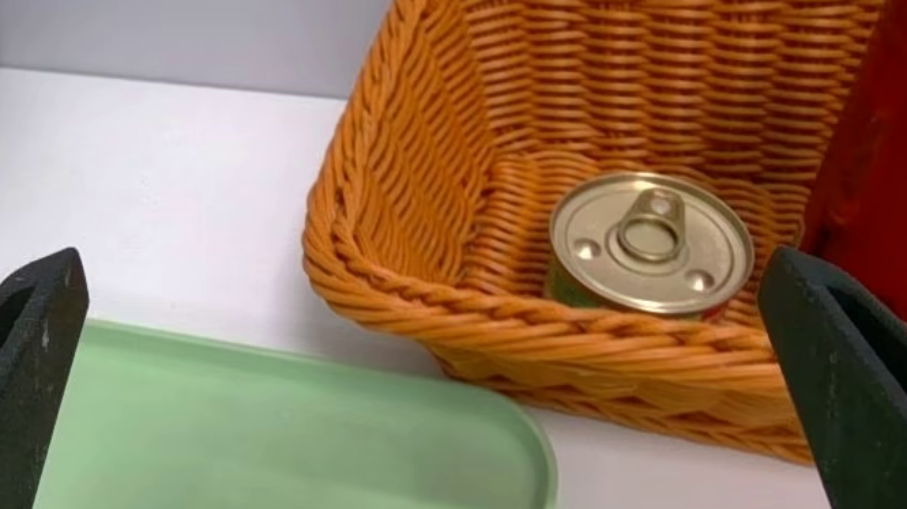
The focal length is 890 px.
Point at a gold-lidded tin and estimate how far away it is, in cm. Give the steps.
Pixel: (647, 238)
Endpoints: (550, 233), (752, 255)
Apparent size = √((752 − 550)² + (255 − 233)²) = 203 px
Real size ≈ 6.5 cm
Distance = focal length × real size / apparent size = 890 × 6.5 / 203 = 28.5 cm
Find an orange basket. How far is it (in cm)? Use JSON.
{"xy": [575, 61], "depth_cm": 35.9}
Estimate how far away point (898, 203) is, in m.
0.24
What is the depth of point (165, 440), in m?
0.31
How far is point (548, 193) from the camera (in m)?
0.37
